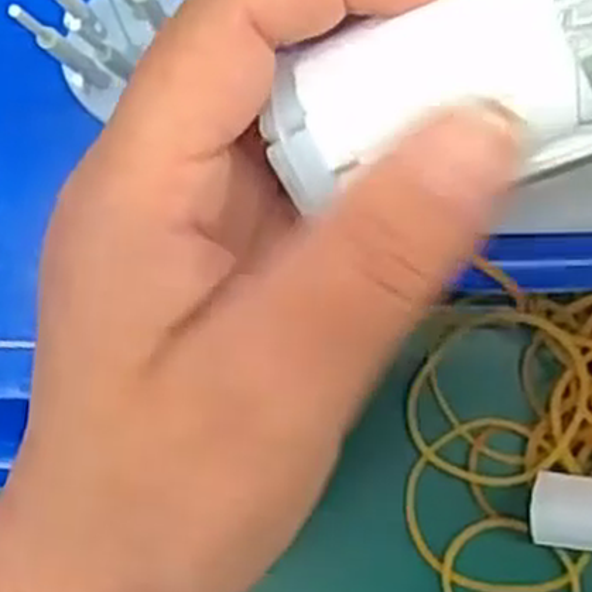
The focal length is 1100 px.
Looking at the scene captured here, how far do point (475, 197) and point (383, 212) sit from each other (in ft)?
0.045

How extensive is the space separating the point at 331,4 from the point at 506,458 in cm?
14.5

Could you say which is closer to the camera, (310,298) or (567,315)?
(310,298)

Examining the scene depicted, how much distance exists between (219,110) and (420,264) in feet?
0.139

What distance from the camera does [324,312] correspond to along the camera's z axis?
0.170 metres

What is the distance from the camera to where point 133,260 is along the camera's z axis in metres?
0.178

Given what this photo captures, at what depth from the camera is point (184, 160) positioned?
0.179 metres

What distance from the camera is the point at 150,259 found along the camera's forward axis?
0.583 feet

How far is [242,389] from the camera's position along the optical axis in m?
0.172

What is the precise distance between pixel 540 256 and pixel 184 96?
11.8 cm

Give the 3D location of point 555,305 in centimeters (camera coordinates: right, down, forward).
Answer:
(6.3, 0.2, 28.1)

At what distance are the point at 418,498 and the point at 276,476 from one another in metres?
0.120

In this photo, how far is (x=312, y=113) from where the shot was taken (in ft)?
0.640

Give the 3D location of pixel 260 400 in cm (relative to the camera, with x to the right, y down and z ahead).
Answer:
(-0.6, 1.6, 17.2)

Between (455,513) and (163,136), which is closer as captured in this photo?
(163,136)

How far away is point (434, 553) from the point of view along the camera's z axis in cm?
28.8

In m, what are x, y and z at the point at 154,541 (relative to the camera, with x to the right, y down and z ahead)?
(-0.024, 0.041, 0.183)

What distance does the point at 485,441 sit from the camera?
288 mm

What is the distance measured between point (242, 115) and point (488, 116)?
0.042 meters

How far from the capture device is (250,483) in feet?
0.579

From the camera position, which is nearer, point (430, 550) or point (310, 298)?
point (310, 298)
